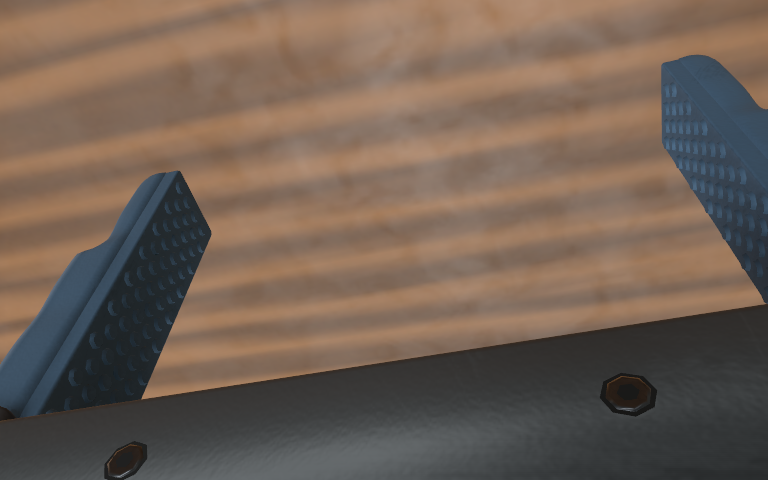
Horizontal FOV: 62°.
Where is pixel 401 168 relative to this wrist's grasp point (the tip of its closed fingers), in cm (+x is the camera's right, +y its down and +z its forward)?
(0.2, -1.7, 18.0)

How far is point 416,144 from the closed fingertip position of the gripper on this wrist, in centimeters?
17.4

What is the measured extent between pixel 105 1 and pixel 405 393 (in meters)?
0.282

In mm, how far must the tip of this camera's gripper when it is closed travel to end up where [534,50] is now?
167

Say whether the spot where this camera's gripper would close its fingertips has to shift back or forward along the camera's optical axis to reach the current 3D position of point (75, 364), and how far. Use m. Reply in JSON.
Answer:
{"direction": "back", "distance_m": 0.044}

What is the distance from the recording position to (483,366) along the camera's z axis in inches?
2.54

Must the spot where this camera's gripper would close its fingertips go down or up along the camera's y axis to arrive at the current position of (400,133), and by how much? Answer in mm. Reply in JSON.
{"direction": "up", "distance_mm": 33}

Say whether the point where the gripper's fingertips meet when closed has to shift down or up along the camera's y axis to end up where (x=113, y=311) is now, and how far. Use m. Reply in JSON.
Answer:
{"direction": "down", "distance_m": 0.033}

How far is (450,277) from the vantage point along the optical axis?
1.226ft

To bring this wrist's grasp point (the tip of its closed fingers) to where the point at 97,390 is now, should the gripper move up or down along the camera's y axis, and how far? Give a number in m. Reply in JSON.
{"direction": "down", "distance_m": 0.046}

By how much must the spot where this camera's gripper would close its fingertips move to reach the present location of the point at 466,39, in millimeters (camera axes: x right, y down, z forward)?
(30, -71, 139)

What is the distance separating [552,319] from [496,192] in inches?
3.95

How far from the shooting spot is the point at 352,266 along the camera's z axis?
1.218 feet

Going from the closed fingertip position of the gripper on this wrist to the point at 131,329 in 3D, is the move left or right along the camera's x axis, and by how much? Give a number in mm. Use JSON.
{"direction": "left", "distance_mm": 56}

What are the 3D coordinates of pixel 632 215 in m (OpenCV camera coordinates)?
(0.133, -0.013, 0.344)

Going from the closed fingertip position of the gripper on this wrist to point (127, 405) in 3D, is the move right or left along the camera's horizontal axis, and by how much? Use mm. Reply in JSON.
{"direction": "left", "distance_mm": 36}

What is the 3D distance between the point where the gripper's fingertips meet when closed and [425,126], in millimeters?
170

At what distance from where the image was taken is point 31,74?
1.008ft

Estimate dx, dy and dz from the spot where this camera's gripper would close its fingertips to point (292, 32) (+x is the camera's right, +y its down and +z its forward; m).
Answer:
(-0.048, -0.074, 0.140)
